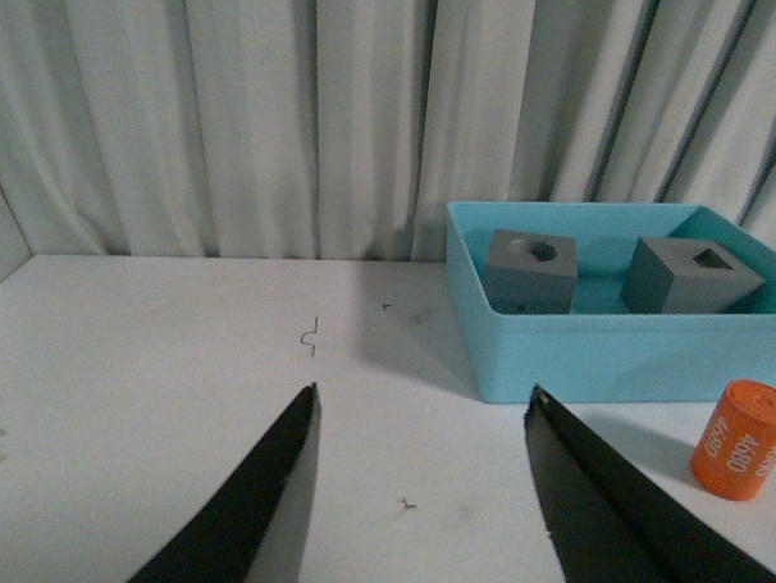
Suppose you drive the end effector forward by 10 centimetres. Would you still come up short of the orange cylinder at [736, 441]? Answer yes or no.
Yes
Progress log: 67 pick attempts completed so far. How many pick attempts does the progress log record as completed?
The progress log records 67 completed pick attempts.
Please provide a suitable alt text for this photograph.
A gripper reaches over a white table holding a blue bin of grey blocks and an orange cylinder, with pale curtains behind.
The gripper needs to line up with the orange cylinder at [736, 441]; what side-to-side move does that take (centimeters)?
Right 25.0 centimetres
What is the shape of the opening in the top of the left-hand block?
Round
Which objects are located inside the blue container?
Two grey blocks with openings in their top faces are inside the blue container.
